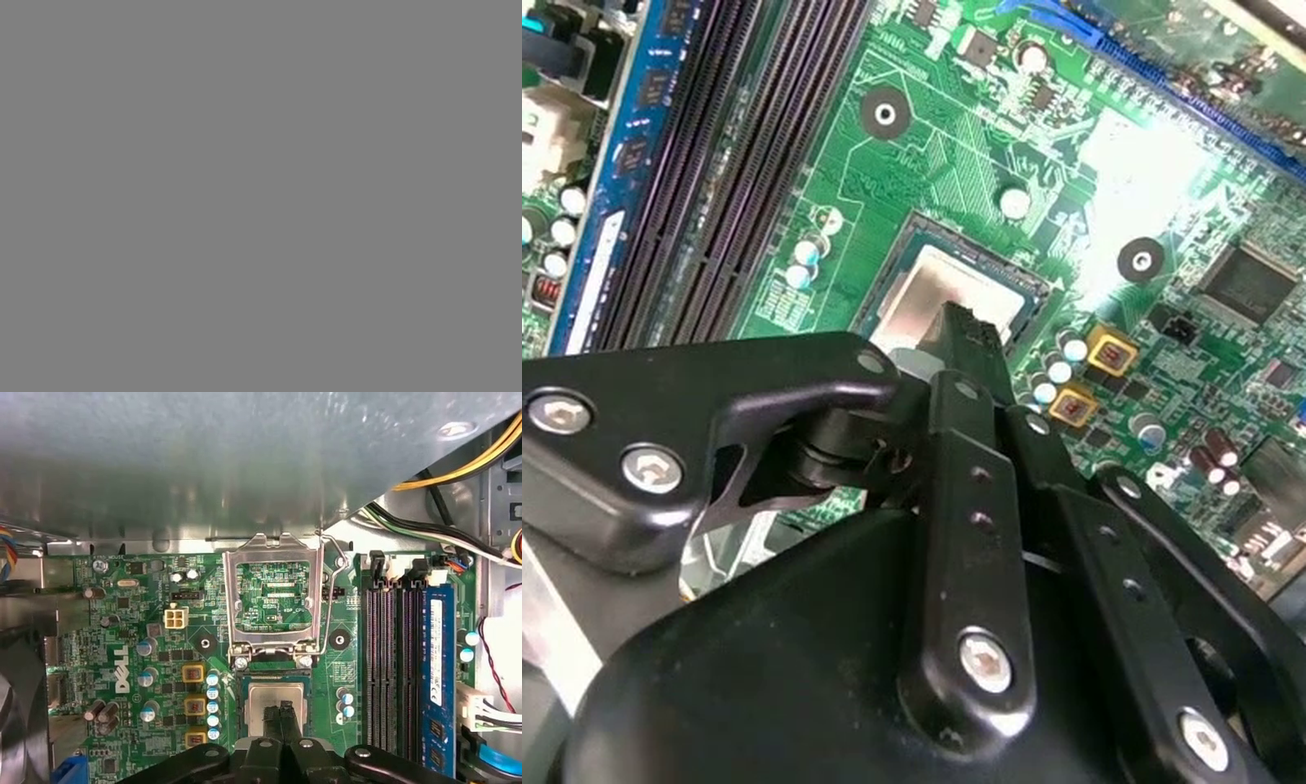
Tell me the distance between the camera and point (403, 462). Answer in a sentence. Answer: Relative to the camera, point (403, 462) sits at a depth of 6.5cm.
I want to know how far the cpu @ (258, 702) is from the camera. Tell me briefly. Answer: The distance from the camera to the cpu @ (258, 702) is 17.6cm.
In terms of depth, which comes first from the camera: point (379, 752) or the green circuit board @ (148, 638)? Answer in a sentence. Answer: In the comparison between point (379, 752) and the green circuit board @ (148, 638), the closer to the camera is point (379, 752).
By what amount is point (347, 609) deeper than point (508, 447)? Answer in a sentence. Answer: The distance from the camera to point (347, 609) exceeds that to point (508, 447) by 5.6cm.
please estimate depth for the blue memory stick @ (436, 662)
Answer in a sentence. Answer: Looking through the camera, the blue memory stick @ (436, 662) is about 16.4cm away.
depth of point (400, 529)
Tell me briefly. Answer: The depth of point (400, 529) is 17.6cm.
